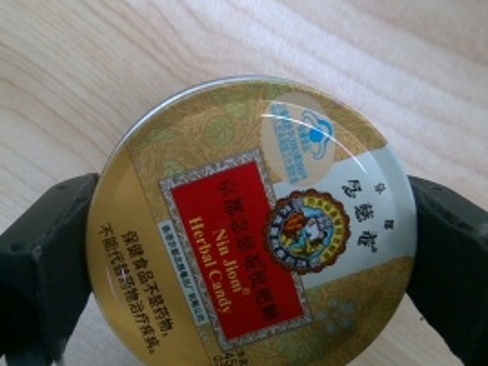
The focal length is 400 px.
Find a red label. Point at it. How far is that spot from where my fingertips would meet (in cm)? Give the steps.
Where the fingertips would meet: at (243, 199), depth ≈ 11.2 cm
Red label: at (223, 204), depth ≈ 7.7 cm
Ahead = object depth - fingertip depth = 7.7 - 11.2 = -3.5 cm
Right of the fingertips ≈ -0.7 cm
Down from the fingertips ≈ -0.1 cm
Distance = √(ahead² + right² + down²) = √((-3.5)² + (-0.7)² + (-0.1)²) = 3.6 cm
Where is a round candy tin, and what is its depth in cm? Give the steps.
Location: (252, 224)
Edges: (88, 234), (414, 234)
Apparent size = 414 - 88 = 326 px
Actual size ≈ 6.7 cm
Depth = focal length · actual size / apparent size = 400 · 6.7 / 326 = 8.2 cm
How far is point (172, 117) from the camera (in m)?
0.075
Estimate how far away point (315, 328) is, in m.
0.082
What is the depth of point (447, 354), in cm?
13.8
